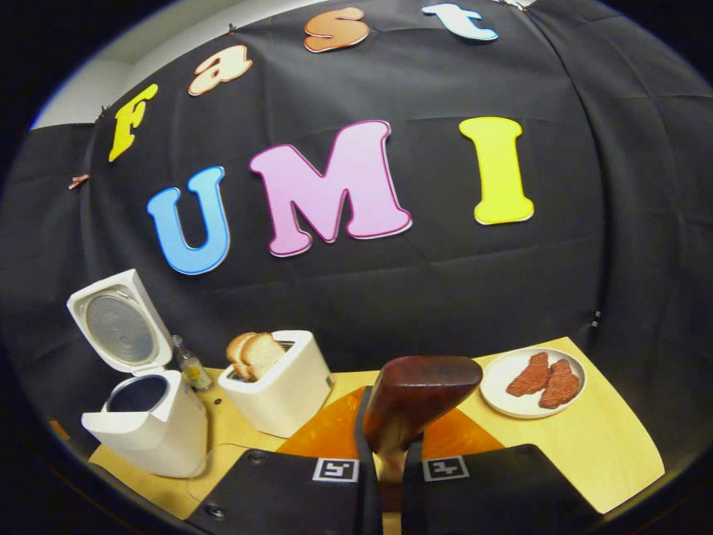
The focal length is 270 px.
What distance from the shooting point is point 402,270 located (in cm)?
62.1

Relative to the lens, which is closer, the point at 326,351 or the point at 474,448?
the point at 474,448

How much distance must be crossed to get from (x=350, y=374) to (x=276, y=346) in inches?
8.54

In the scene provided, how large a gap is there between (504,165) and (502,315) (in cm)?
43.7

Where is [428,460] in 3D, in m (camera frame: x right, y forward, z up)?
(0.020, 0.061, -0.070)

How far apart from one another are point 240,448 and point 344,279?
512 millimetres

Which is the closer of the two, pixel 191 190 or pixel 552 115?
pixel 552 115

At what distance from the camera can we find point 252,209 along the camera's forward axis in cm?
64.0

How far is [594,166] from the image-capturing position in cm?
47.2

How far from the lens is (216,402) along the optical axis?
1.804 ft

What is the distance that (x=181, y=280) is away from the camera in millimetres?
730

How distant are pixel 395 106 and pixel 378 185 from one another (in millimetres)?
241

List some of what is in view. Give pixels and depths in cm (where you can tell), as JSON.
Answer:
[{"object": "toaster", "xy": [276, 390], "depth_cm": 38.6}, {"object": "rice cooker", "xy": [144, 419]}, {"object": "small bottle", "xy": [190, 365], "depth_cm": 58.1}, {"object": "plate", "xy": [531, 383], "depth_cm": 36.3}, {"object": "wooden spoon", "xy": [414, 398], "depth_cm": 6.3}]

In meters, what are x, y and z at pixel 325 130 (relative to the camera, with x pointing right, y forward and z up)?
(-0.084, 0.568, 0.376)

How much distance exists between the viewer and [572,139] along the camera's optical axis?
1.536ft

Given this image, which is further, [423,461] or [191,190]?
[191,190]

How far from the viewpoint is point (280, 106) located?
56.4 centimetres

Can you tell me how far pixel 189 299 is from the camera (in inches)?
29.20
